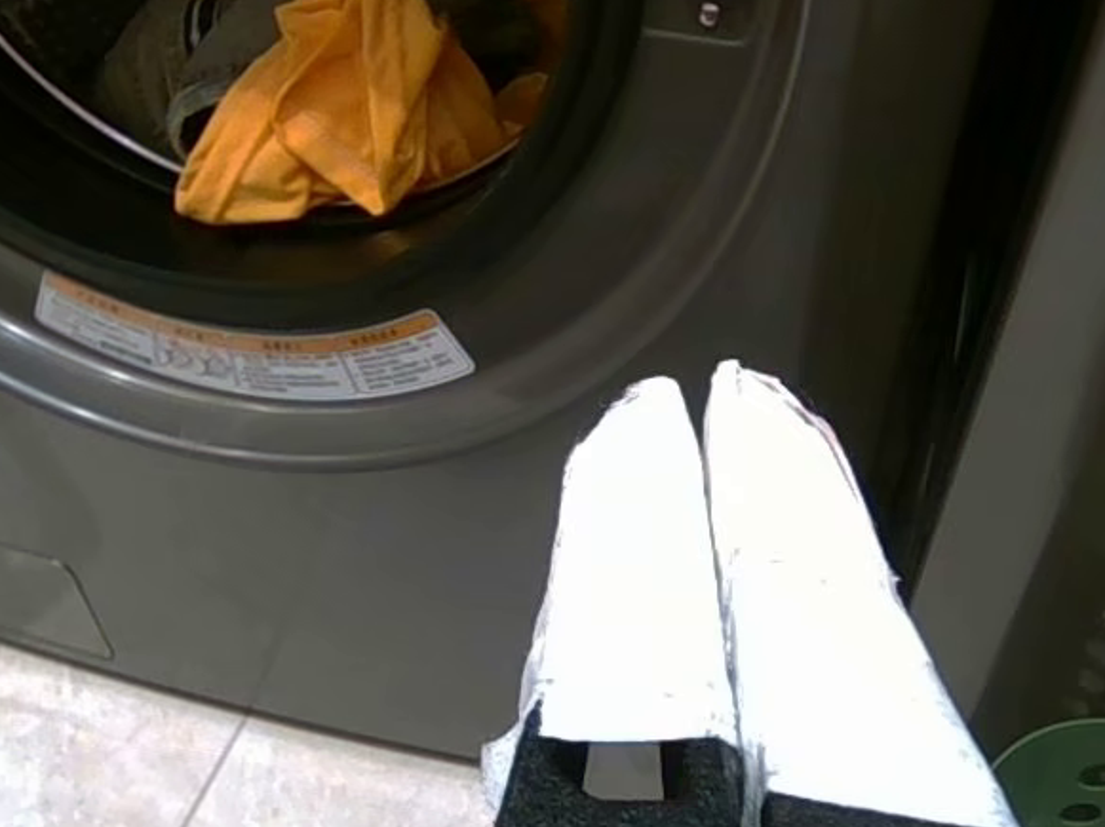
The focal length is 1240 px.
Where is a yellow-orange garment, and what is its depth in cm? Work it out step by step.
Position in the image: (358, 113)
Edges: (176, 203), (447, 27)
Apparent size = sqrt((447 - 176)^2 + (203 - 27)^2) = 323 px
True size ≈ 17.0 cm
Distance from the camera = focal length * true size / apparent size = 1240 * 17.0 / 323 = 65.3 cm
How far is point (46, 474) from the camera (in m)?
0.71
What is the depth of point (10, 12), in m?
0.68
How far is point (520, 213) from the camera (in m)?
0.54
